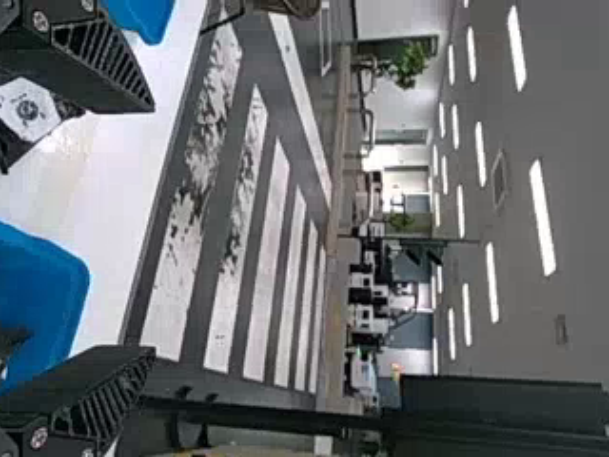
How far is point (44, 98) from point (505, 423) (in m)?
1.544

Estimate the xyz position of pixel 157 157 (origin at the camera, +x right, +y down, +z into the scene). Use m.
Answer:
(-0.247, -0.119, 0.690)

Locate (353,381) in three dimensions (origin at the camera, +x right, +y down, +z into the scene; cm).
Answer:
(103.5, 327.7, 882.0)

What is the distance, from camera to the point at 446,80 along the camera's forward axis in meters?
10.066

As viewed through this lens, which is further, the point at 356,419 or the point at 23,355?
the point at 356,419

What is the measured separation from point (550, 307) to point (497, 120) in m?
3.383

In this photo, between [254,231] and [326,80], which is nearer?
[254,231]

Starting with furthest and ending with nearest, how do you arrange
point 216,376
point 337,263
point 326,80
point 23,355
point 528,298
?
1. point 337,263
2. point 326,80
3. point 528,298
4. point 216,376
5. point 23,355

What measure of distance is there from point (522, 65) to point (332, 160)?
10.994 feet

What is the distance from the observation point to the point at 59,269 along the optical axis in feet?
1.340

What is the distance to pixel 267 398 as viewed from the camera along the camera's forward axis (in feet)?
12.623

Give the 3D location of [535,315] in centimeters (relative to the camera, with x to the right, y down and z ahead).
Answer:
(260.3, 97.7, 462.5)

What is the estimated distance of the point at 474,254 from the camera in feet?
25.645

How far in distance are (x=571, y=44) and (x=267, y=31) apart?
2879mm

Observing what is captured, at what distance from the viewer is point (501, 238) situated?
6062 mm

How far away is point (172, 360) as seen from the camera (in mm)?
2184

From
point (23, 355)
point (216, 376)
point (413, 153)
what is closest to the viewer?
point (23, 355)

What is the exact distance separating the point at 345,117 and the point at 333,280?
3.138 metres

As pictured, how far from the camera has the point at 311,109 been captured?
18.535 ft

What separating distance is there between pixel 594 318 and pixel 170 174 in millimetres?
3397

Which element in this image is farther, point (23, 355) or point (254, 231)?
point (254, 231)

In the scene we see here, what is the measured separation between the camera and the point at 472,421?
137.5 cm

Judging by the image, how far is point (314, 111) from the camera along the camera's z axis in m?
5.955
